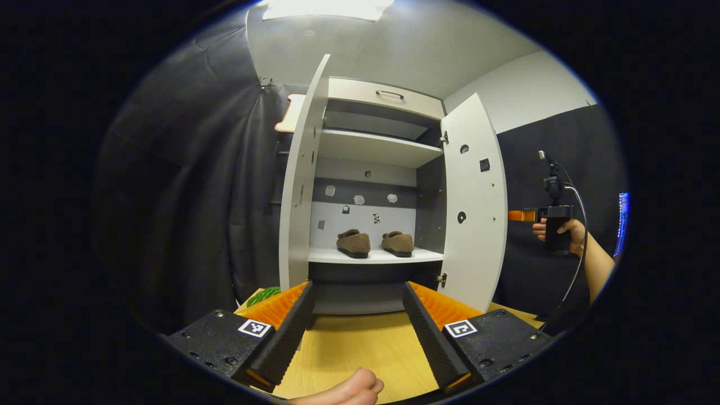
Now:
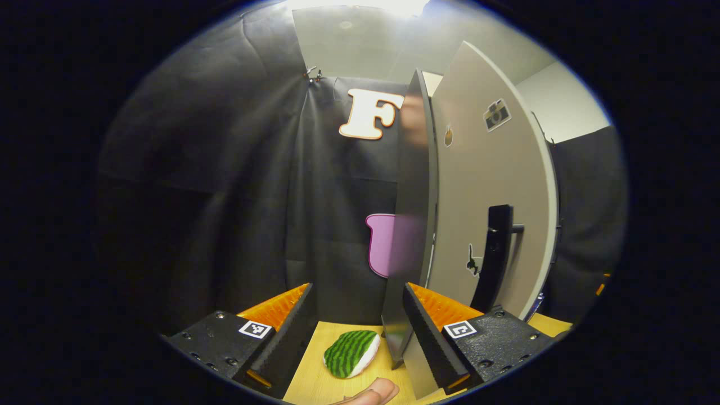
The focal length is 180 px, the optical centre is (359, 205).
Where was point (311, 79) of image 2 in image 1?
[263, 86]
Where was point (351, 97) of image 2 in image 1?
[289, 100]
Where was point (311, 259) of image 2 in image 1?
[248, 225]
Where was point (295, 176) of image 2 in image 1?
[240, 162]
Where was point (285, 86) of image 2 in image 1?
[239, 95]
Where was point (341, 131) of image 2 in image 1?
[276, 128]
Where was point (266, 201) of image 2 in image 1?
[217, 177]
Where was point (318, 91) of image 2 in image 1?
[266, 96]
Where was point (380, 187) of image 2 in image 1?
hidden
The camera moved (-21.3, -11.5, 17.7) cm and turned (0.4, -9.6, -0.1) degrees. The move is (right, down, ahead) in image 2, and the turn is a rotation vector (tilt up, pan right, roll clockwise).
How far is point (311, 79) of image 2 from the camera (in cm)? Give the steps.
Match in image 1: (263, 86)
Lens distortion: too large to triangulate
Depth by eye ~ 68.5 cm
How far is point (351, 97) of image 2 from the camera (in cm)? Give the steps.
Match in image 1: (289, 100)
Lens distortion: too large to triangulate
Depth by eye ~ 69.4 cm
